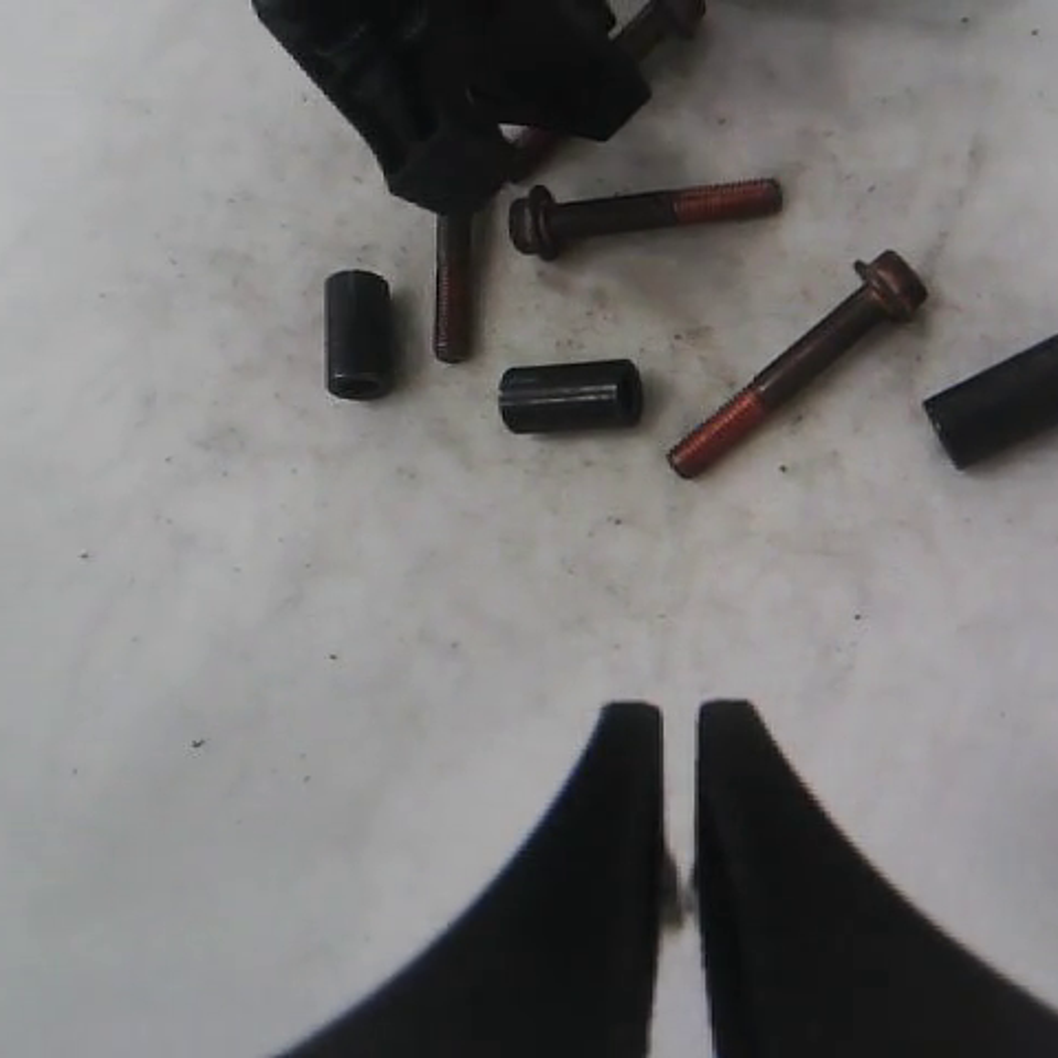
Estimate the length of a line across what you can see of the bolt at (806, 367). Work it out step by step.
Real span ≈ 7.1 cm
Edges: (702, 472), (909, 265)
Apparent span = √((909 − 702)² + (472 − 265)²) = 293 px
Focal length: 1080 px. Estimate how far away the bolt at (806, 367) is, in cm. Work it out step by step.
Depth = focal length × real span / apparent span = 1080 × 7.1 / 293 = 26.2 cm
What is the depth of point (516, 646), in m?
0.279
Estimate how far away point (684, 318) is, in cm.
28.8
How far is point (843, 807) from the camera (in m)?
0.241
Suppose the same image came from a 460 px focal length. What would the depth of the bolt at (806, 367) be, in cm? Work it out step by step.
Depth = focal length × real span / apparent span = 460 × 7.1 / 293 = 11.1 cm
